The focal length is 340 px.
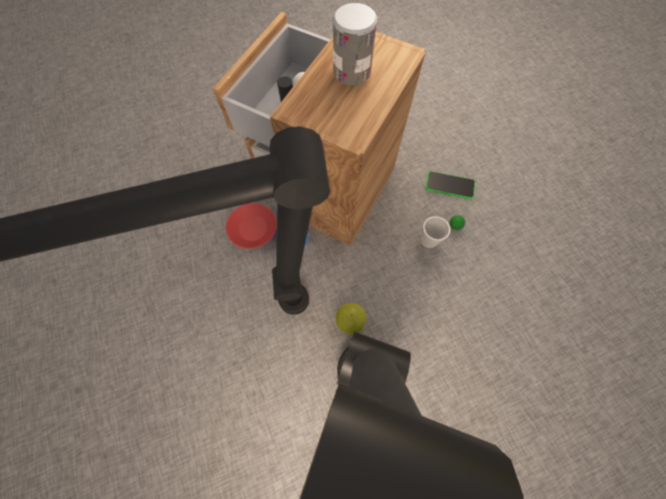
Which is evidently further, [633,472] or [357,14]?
[633,472]

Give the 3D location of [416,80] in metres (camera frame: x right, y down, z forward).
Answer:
(0.181, -0.366, 0.730)

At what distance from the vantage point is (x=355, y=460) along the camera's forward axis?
0.611 ft

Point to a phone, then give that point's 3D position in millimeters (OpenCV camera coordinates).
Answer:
(450, 185), at (356, -195, 1020)

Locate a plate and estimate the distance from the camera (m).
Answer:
(250,225), 0.975 m

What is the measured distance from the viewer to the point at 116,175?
1.05 meters

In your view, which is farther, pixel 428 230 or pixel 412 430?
pixel 428 230

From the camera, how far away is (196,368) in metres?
0.83

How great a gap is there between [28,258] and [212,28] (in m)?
1.02

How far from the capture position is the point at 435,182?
102.4 cm

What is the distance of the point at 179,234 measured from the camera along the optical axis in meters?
0.97

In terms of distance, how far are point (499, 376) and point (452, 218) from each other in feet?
1.39

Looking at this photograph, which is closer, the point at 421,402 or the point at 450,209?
the point at 421,402

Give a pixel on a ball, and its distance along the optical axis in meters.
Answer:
(457, 222), 0.937 meters

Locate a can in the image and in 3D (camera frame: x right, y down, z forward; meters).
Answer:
[353, 43], at (0.034, -0.344, 0.563)

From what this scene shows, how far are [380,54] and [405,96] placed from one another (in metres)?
0.10

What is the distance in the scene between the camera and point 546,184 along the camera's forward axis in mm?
1030

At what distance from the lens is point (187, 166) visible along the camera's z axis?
3.472ft

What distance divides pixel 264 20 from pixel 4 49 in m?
0.97

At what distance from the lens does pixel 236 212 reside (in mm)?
974

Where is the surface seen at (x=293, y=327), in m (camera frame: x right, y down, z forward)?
(-0.102, 0.201, 0.870)
